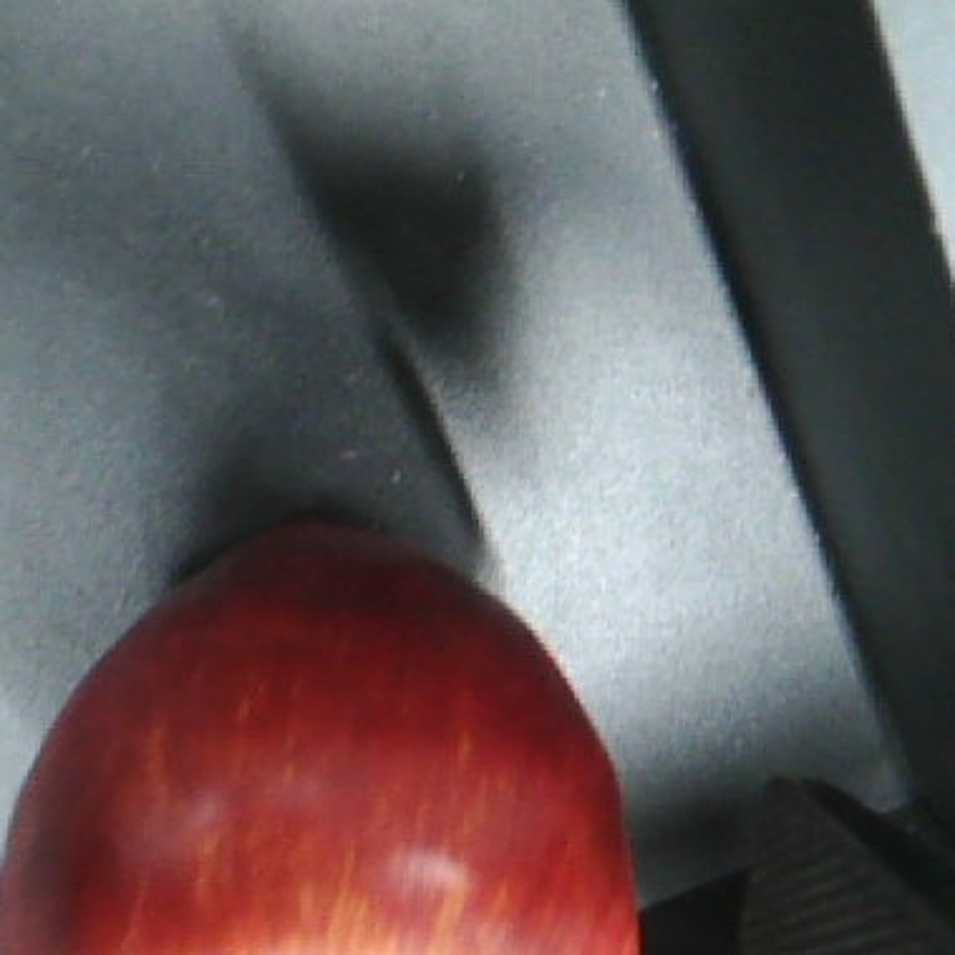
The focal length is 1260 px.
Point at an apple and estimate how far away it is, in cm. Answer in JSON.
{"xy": [316, 915], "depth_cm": 11.6}
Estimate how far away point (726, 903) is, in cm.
20.2
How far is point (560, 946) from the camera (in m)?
0.123
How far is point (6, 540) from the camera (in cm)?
18.7
